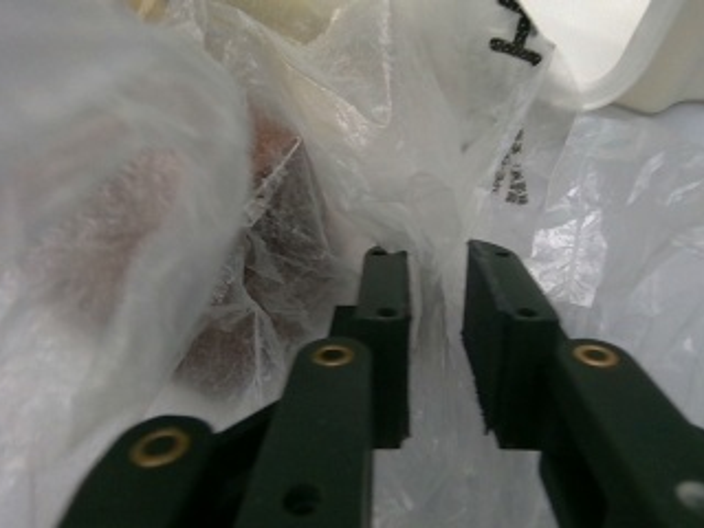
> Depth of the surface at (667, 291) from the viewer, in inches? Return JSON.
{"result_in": 3.8}
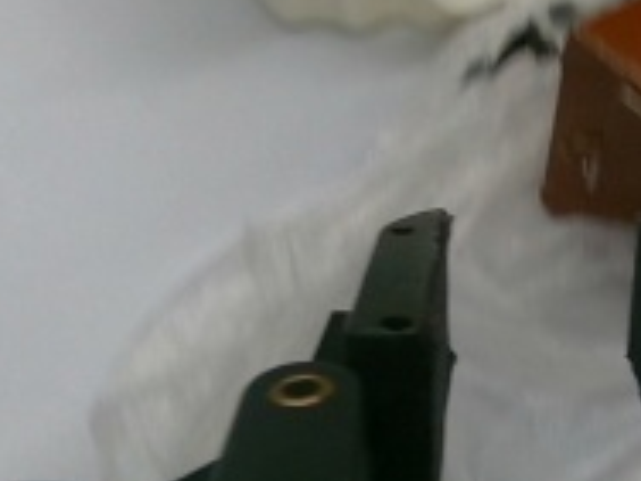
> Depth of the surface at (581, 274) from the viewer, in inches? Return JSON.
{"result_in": 6.2}
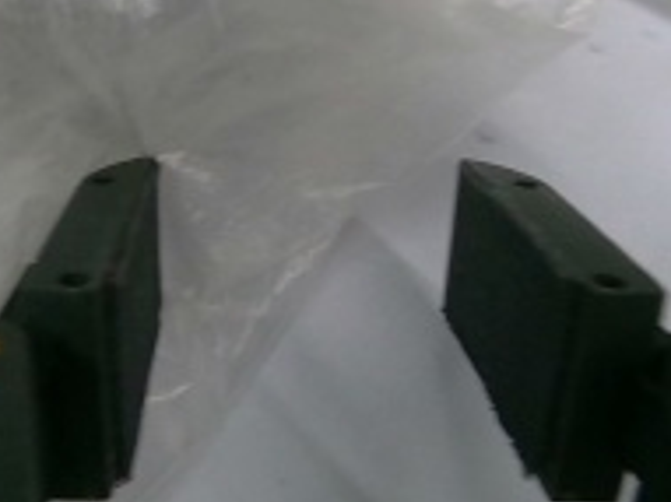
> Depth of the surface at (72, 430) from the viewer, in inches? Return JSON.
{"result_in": 2.8}
